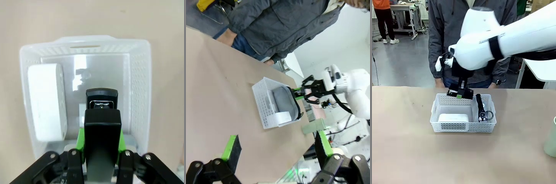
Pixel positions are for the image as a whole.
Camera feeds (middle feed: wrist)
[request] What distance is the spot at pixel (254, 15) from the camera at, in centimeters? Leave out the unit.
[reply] 53.3
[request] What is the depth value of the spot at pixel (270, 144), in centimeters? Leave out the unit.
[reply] 54.9
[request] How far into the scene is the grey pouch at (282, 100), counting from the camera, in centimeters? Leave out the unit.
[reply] 72.3
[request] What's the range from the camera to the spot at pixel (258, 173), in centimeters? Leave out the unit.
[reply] 41.7
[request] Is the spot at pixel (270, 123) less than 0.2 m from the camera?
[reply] no
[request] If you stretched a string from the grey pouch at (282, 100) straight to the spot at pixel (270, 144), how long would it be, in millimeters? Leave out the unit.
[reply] 251
